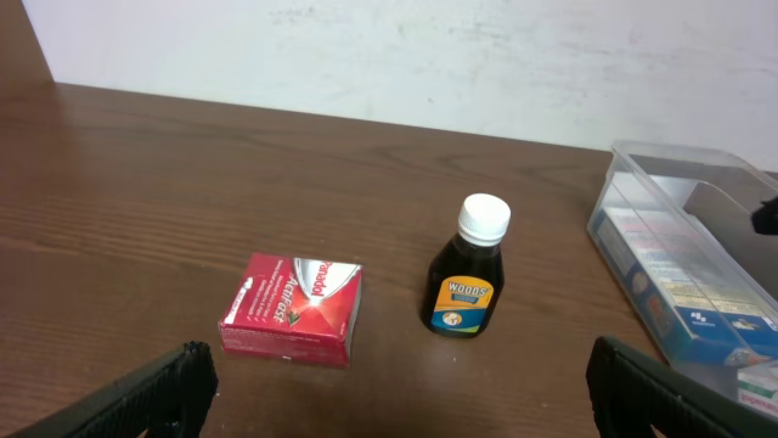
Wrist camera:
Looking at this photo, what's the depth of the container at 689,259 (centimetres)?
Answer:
29.2 centimetres.
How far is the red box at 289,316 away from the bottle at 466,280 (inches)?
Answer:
4.7 inches.
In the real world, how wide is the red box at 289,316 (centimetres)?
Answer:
8.3 centimetres.
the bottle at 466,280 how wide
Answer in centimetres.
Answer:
4.5 centimetres.
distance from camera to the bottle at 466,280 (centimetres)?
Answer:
26.2 centimetres.
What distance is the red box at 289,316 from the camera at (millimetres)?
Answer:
261 millimetres.
